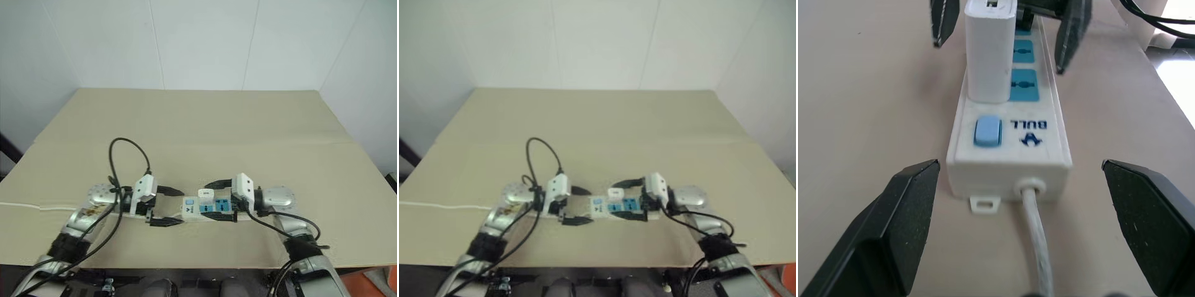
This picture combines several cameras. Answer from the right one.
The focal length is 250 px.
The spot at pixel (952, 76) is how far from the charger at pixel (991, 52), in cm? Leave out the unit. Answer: 10.0
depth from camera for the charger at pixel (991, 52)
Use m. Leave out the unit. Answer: 0.117
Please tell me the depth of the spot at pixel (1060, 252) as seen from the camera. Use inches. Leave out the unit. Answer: 4.6
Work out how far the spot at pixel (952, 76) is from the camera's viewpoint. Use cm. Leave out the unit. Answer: 20.9
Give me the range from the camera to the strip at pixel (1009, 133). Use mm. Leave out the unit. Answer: 123
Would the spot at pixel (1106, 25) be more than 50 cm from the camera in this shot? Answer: no
